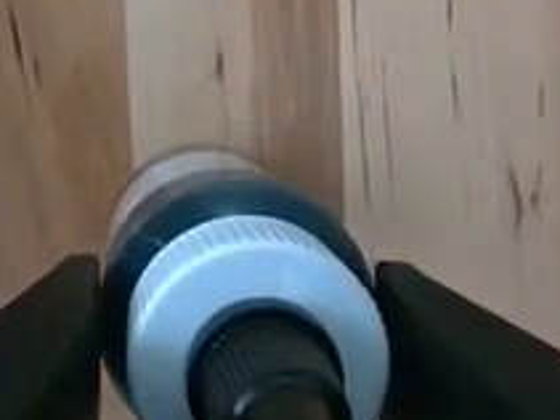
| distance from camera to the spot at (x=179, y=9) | 6.9 inches. |
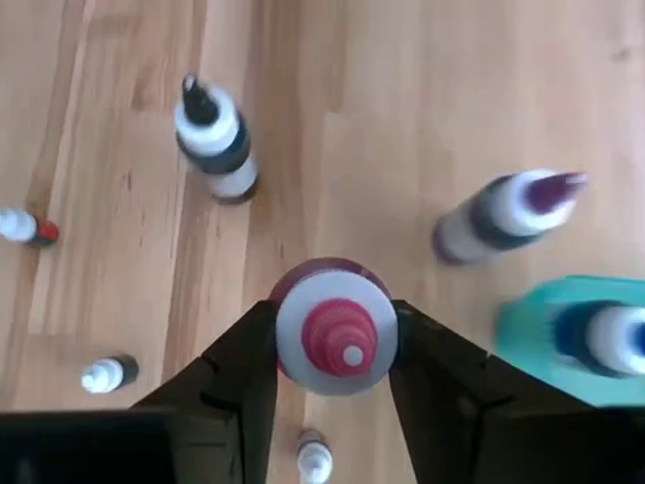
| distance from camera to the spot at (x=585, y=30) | 12.6 inches. |
